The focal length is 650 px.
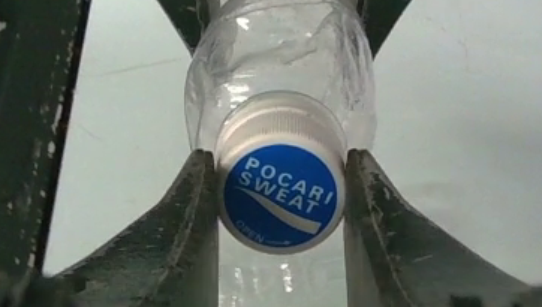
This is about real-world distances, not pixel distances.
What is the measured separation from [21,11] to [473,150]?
0.363 metres

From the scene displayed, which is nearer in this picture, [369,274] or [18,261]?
[369,274]

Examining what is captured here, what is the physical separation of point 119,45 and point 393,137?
0.724ft

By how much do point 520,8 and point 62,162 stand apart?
16.12 inches

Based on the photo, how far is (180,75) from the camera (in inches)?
19.07

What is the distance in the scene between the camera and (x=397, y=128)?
50.3 centimetres

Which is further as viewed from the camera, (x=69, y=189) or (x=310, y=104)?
(x=69, y=189)

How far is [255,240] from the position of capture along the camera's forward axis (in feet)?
0.448

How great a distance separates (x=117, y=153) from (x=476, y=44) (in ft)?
1.023

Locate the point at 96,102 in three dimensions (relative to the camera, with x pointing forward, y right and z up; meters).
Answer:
(0.466, -0.125, 0.037)

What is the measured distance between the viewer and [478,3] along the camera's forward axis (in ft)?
1.831

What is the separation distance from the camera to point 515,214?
499 millimetres

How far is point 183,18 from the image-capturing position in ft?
0.695

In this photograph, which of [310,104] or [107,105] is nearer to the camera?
[310,104]

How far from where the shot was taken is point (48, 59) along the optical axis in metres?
0.467

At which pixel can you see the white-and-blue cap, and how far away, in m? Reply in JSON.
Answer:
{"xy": [283, 198], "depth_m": 0.134}

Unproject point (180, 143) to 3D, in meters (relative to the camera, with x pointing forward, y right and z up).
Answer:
(0.468, -0.065, 0.008)

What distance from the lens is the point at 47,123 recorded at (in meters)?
0.453
